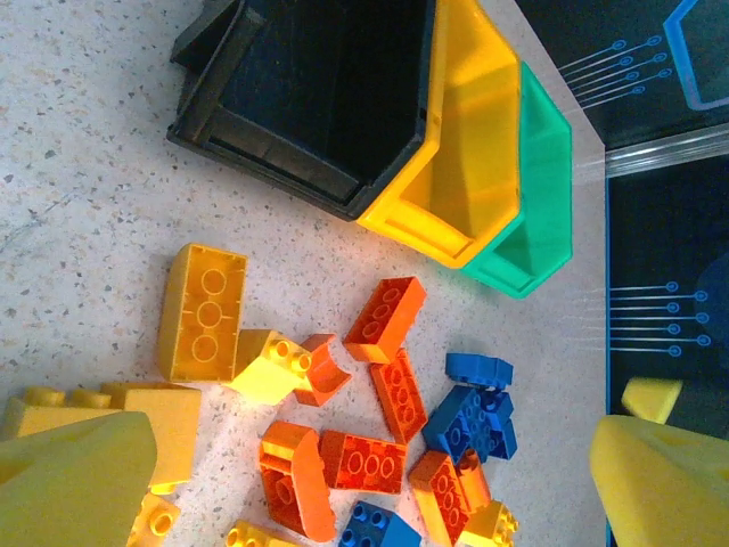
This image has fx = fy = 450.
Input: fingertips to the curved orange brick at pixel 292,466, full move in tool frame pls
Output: left 4.0 cm, down 11.8 cm, forward 8.8 cm
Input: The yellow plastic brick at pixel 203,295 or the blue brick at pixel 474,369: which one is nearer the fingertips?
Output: yellow plastic brick
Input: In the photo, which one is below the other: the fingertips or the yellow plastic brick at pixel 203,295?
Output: the fingertips
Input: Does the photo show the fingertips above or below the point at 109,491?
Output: above
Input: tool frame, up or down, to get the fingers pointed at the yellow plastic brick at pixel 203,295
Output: down
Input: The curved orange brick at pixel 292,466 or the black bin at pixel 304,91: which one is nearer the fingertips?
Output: curved orange brick
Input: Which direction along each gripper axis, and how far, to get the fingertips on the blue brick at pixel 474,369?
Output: right 8.6 cm, down 16.7 cm, forward 22.7 cm
